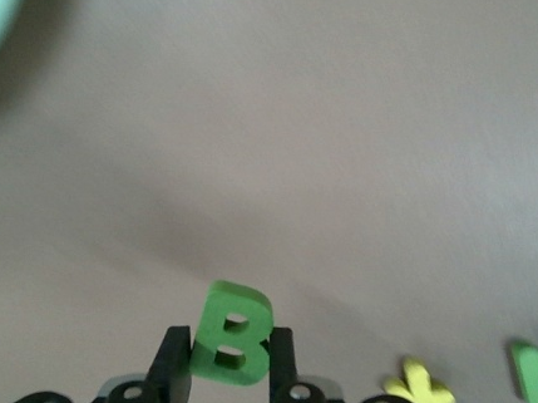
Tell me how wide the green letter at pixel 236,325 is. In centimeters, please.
Something like 2.1 centimeters.
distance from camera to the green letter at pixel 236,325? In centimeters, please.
15.6 centimeters.
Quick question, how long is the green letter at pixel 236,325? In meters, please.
About 0.032 meters.
